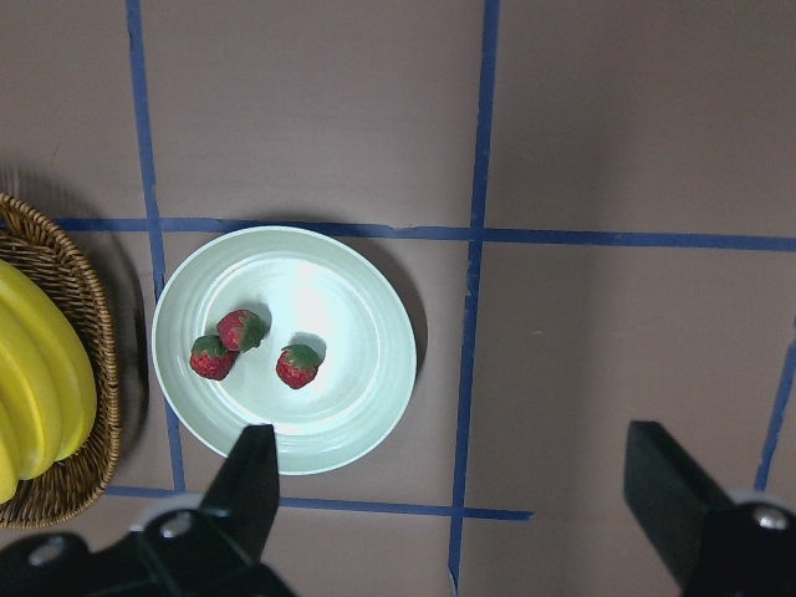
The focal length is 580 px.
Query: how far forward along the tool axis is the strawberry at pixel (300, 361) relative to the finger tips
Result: Approx. 252 millimeters.
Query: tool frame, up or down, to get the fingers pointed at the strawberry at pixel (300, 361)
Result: Down.
